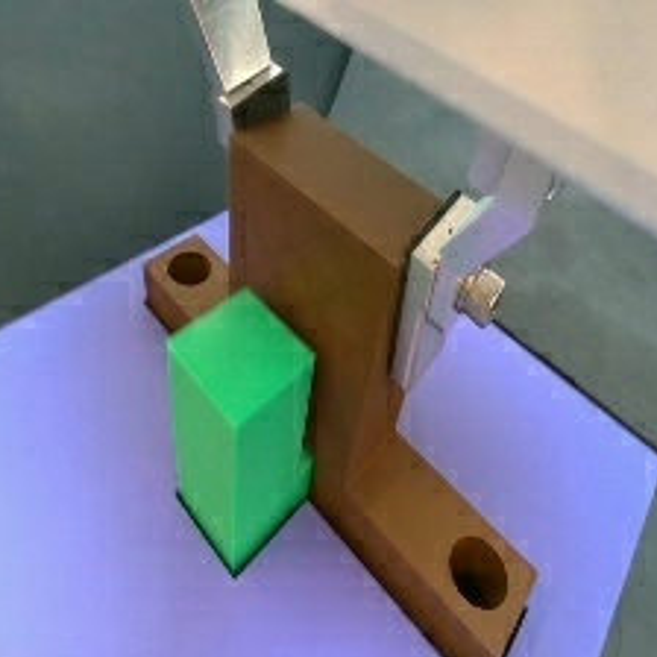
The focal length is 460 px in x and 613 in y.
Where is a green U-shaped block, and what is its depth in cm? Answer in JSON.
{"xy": [239, 376], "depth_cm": 12.1}
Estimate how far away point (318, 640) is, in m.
0.14
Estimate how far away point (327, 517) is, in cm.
16.4
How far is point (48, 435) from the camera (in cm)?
16.6
